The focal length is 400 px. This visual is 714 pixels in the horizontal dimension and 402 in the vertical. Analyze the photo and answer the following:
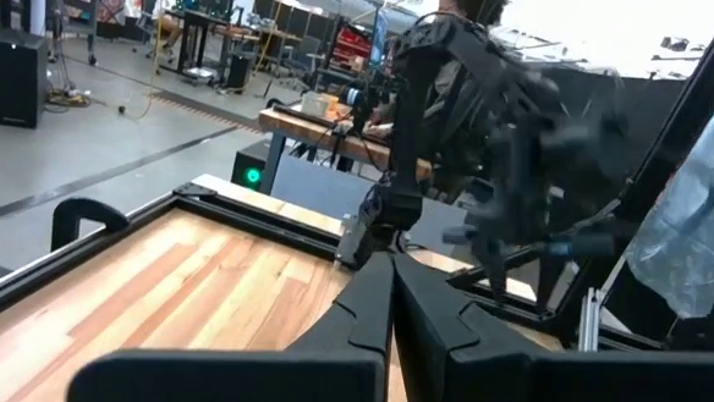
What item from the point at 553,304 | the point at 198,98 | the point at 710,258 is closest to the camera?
the point at 553,304

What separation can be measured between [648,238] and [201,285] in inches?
113.23

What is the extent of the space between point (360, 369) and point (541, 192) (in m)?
0.441

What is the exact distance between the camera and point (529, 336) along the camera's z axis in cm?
66.6

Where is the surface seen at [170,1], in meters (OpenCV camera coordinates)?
(-2.457, -2.627, 5.209)

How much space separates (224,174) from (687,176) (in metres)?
3.163

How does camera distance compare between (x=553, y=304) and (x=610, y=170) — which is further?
(x=553, y=304)

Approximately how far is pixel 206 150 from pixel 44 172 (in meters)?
1.282

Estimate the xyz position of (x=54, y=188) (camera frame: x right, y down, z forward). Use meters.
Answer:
(-1.706, -0.069, 2.218)

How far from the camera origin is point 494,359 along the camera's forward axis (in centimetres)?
4.9

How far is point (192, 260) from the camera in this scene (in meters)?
0.586

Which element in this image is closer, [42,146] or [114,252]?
[114,252]

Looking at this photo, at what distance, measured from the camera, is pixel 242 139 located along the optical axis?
4.015 metres

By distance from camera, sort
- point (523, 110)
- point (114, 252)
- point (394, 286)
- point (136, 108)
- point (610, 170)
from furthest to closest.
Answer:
point (136, 108), point (114, 252), point (523, 110), point (610, 170), point (394, 286)

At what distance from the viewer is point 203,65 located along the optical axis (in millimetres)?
5511

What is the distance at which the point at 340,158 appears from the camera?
5.768 ft

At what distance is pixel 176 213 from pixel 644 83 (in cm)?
374.5

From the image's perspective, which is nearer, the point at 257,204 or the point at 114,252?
the point at 114,252

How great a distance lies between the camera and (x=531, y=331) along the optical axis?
68.6cm

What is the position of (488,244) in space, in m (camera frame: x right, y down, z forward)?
(0.153, 0.051, 0.459)

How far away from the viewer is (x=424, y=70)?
0.646m

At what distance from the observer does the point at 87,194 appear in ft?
7.427

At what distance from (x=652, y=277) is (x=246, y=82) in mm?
5004
